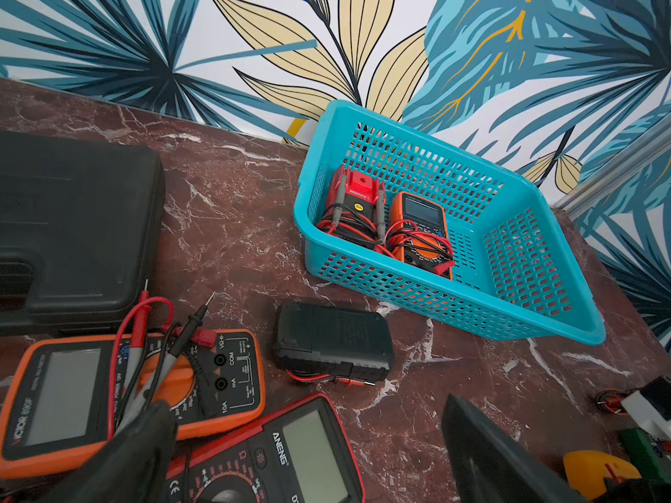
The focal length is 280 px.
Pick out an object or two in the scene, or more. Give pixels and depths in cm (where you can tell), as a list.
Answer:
- red-framed multimeter (289, 453): 22.0 cm
- teal basket (430, 296)
- orange multimeter (82, 392): 18.3 cm

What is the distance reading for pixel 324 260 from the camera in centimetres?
31.1

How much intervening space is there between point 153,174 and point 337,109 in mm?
260

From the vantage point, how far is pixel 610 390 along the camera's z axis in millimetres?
418

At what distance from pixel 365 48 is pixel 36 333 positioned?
0.501m

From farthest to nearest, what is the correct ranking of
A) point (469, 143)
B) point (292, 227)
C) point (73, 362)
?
point (469, 143) → point (292, 227) → point (73, 362)

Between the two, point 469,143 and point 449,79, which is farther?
point 469,143

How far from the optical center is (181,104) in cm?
44.3

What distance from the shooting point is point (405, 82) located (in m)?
0.475

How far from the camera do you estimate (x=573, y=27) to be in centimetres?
45.4

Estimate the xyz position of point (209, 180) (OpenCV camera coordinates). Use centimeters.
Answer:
(-18.0, -9.4, 38.4)

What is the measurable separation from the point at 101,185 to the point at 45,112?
9.07 inches

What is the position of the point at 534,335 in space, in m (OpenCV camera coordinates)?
(0.229, 0.091, 0.351)

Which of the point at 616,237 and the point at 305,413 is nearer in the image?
the point at 305,413

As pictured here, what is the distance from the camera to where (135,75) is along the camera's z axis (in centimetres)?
40.3

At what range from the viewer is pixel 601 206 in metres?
0.701

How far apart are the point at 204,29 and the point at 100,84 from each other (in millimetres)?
192

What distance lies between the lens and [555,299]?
37.5cm
